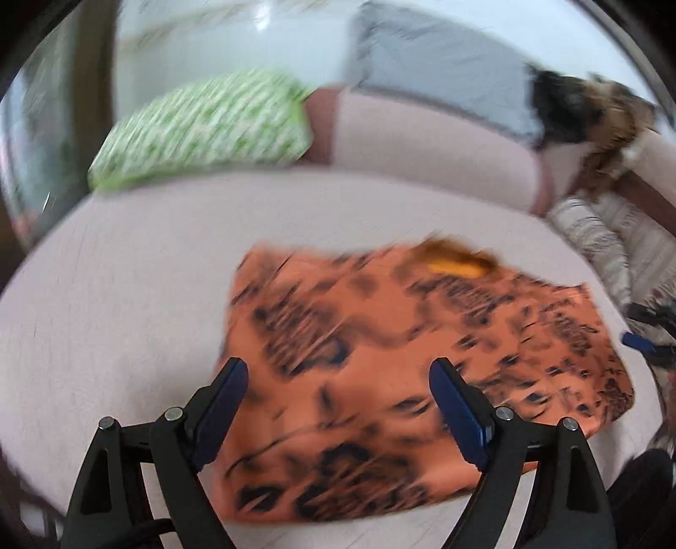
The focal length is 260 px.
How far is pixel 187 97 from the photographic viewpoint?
378 mm

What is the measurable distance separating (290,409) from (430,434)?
3.78 inches

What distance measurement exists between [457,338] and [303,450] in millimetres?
162

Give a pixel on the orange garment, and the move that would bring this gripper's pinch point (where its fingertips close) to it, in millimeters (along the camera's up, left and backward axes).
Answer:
(380, 359), offset (-19, -33, -62)

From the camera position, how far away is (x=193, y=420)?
0.065m

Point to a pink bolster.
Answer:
(422, 143)

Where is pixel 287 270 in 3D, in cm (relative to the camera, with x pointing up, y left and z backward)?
(1.7, 4.8, -24.6)

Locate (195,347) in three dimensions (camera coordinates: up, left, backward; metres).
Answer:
(-0.052, 0.126, -0.202)

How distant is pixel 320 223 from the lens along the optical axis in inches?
14.79

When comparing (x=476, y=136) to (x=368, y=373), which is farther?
(x=476, y=136)

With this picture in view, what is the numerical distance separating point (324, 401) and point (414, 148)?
2.135 feet

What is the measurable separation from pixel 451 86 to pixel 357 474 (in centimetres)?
91.5

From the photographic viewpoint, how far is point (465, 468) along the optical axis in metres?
0.123

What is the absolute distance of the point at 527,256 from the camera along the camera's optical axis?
1.380 ft

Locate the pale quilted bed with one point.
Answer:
(126,295)

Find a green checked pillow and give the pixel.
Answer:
(203, 131)

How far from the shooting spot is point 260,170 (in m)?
0.508

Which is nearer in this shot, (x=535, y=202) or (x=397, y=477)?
(x=397, y=477)

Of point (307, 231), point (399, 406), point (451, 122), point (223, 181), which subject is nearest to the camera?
point (399, 406)

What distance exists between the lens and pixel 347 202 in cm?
44.4

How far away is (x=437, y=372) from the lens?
0.098m
